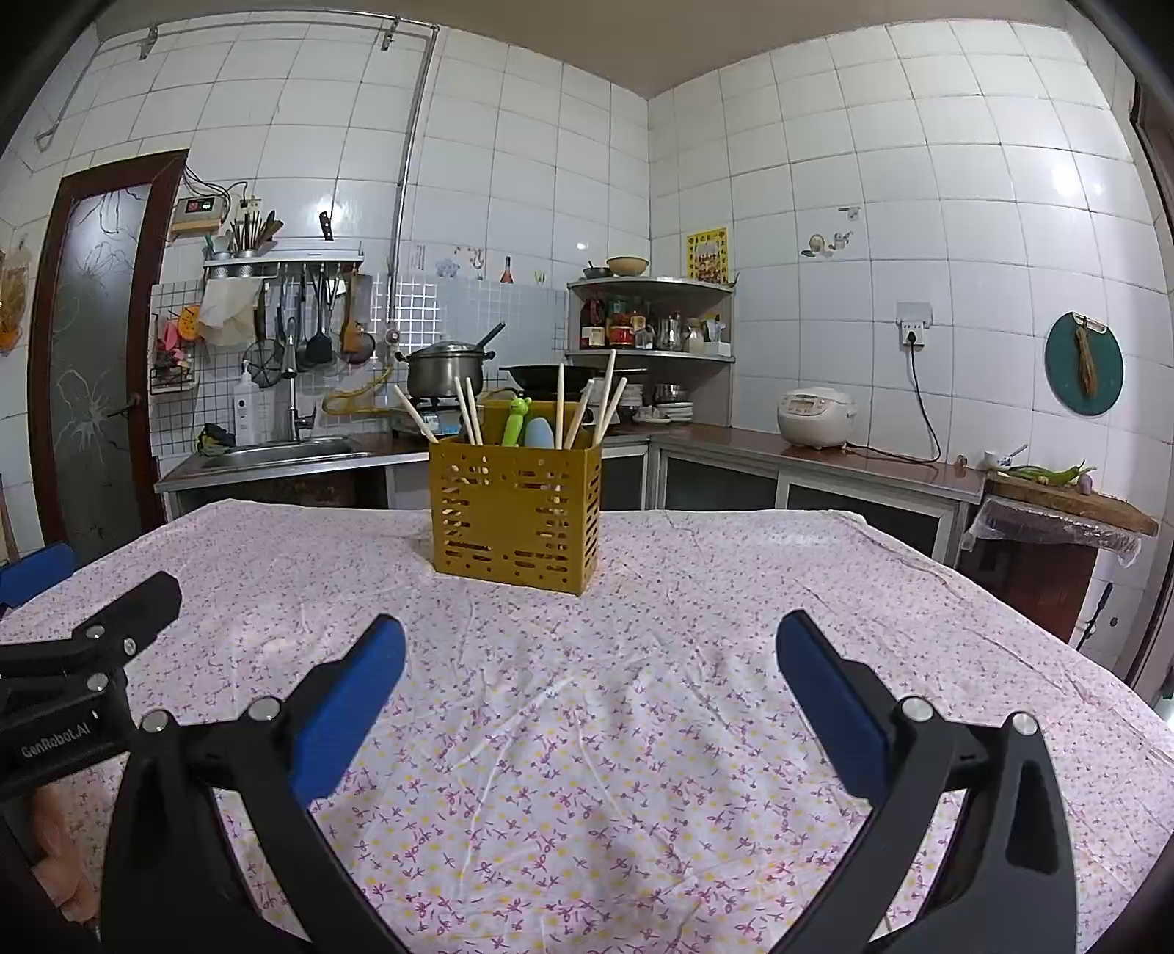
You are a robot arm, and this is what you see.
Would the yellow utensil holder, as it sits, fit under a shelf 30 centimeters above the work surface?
Yes
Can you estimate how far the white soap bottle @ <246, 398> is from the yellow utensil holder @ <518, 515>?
133.0 centimeters
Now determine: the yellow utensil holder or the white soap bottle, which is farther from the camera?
The white soap bottle
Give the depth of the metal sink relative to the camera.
109.8 centimeters
